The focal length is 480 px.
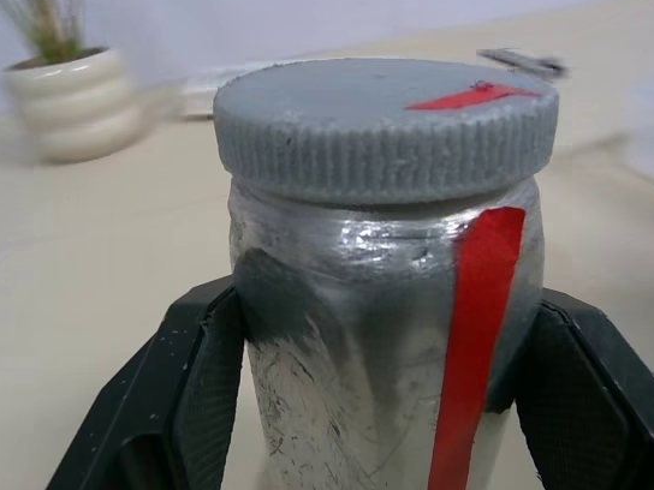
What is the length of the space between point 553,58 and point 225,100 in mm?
487

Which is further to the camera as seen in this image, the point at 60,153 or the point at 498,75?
the point at 60,153

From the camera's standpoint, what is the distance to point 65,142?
1.271ft

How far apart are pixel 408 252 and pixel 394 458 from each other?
3.5 centimetres

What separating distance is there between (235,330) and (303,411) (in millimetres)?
19

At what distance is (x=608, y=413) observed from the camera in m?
0.059

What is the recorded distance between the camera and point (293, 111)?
6.3cm

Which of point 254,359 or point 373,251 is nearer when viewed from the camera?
point 373,251

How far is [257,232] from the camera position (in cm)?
7.0

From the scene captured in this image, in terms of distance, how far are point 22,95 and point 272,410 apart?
38.9 centimetres

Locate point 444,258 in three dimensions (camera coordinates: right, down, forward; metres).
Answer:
(0.015, 0.002, 0.060)

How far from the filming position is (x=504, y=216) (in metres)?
0.061

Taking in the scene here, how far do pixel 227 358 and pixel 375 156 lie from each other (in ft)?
0.146

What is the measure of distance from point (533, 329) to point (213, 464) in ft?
0.181

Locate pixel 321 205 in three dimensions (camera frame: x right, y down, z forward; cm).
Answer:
(-0.1, -0.5, 6.3)

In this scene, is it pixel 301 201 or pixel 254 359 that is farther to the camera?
pixel 254 359

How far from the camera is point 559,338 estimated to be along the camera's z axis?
7.0cm

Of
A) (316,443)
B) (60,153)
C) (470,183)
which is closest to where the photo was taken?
(470,183)

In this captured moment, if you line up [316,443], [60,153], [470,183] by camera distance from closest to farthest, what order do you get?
[470,183] → [316,443] → [60,153]

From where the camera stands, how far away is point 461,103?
6.2 centimetres

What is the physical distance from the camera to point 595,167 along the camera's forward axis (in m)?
0.266

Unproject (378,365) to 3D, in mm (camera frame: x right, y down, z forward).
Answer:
(7, 17, 65)

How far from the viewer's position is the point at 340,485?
81 millimetres
